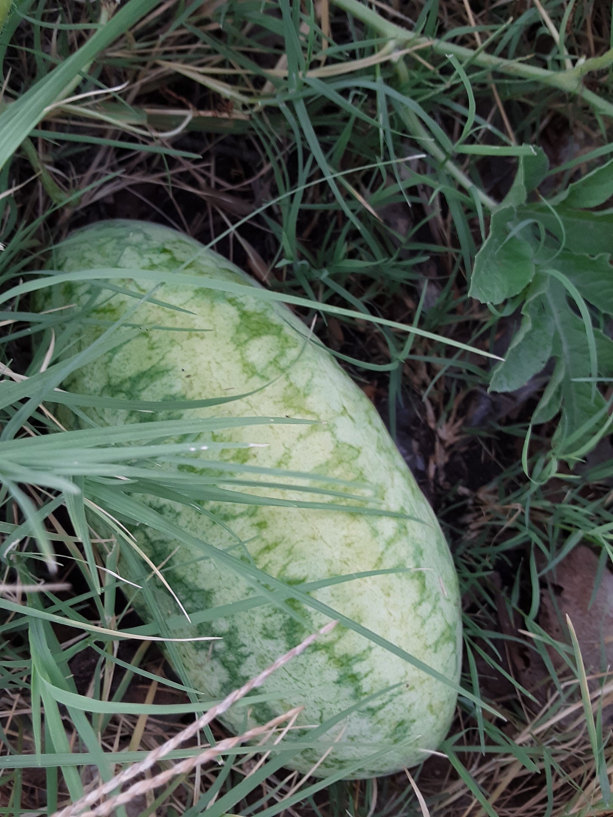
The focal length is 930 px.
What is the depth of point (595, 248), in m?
0.38
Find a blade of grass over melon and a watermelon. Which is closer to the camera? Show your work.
Blade of grass over melon: pixel (233, 290), depth: about 30.5 cm
Watermelon: pixel (283, 539), depth: about 35.0 cm
Comparison: 30.5 < 35.0
Closer to the camera: blade of grass over melon
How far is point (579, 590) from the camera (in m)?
0.45
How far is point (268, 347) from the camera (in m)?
0.36
